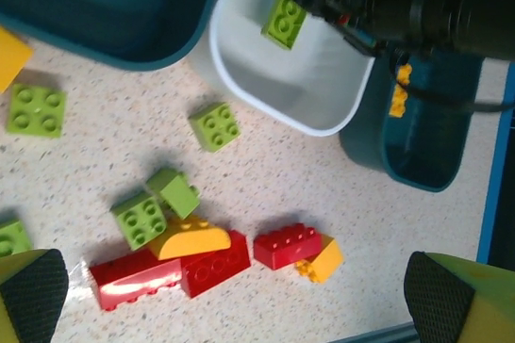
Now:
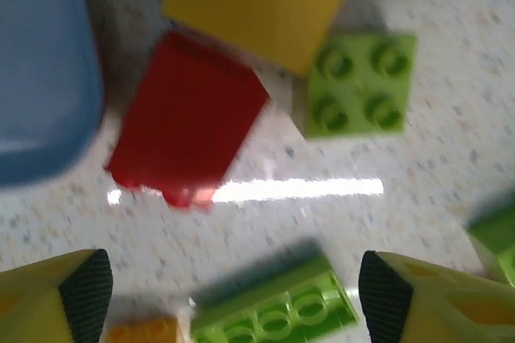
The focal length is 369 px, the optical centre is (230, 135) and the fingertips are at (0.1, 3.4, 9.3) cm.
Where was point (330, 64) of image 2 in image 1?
[22, 95]
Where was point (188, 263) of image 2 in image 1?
out of view
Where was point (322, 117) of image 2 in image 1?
[16, 120]
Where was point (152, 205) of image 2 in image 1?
out of view
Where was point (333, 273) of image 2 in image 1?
[24, 231]
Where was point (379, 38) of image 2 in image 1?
[49, 90]
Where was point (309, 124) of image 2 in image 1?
[10, 125]
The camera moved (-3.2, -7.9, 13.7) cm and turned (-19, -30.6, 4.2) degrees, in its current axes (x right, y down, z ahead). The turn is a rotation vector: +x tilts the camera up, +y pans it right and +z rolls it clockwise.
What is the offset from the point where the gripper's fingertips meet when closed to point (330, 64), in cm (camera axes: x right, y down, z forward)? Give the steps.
Same point in image 1: (22, 95)
Lens distortion: small
With the camera's turn undone = (22, 95) rotated by (19, 30.6, -4.2) degrees = (225, -18)
Parallax in x = 225 − 330 = -105 px
Pixels from centre = 225 − 230 = -5 px
Depth = (focal length × move right − pixels from centre × move ahead) ÷ parallax = (369 × (-3.2) − (-5) × 13.7) ÷ (-105) = (-1180.8 − (-68.5)) ÷ (-105) = -1112.3 ÷ (-105) = 10.6 cm
Right of the camera = (x − centre x) × depth ÷ focal length = (330 − 230) × 10.6 ÷ 369 = 2.9 cm
Down from the camera = (y − centre y) × depth ÷ focal length = (64 − 135) × 10.6 ÷ 369 = -2.0 cm
Offset = (right, down, depth) − fingertips = (2.9, -2.0, 10.6) − (0.1, 3.4, 9.3) = (2.8, -5.4, 1.3) cm
If I closed now, would that point be between the fingertips? no
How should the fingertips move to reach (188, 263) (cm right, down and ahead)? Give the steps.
Same point in image 1: out of view, so can't triangulate
Depth by eye ≈ 15.0 cm
Right of the camera = (x − centre x) × depth ÷ focal length = (188 − 230) × 15.0 ÷ 369 = -1.7 cm
Down from the camera = (y − centre y) × depth ÷ focal length = (263 − 135) × 15.0 ÷ 369 = 5.2 cm
Offset = (right, down, depth) − fingertips = (-1.7, 5.2, 15.0) − (0.1, 3.4, 9.3) = (-1.8, 1.8, 5.7) cm
If I closed now, would that point be between the fingertips? no
